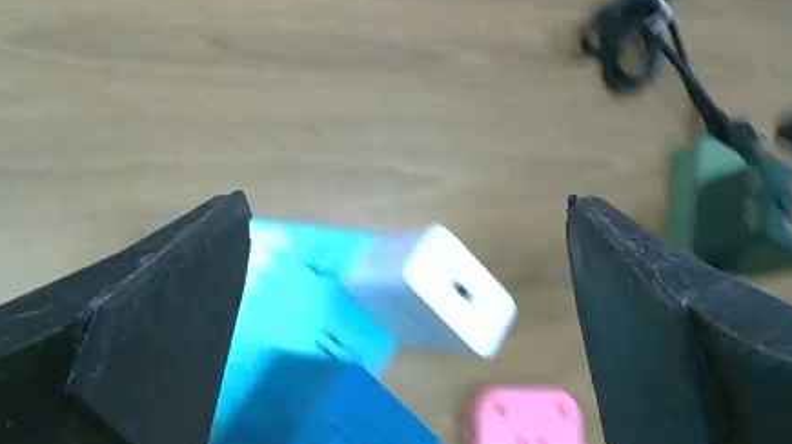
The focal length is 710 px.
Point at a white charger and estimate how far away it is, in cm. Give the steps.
Pixel: (421, 284)
Opposite edges: (379, 241), (492, 355)
Apparent size = √((492 - 379)² + (355 - 241)²) = 161 px
True size ≈ 6.9 cm
Distance = focal length · true size / apparent size = 710 · 6.9 / 161 = 30.4 cm
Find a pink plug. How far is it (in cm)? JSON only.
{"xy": [527, 426], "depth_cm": 37.2}
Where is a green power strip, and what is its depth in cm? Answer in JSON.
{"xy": [749, 217], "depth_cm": 41.5}
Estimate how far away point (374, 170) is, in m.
0.401
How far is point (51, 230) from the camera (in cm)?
31.6
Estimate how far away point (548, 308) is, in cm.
42.3
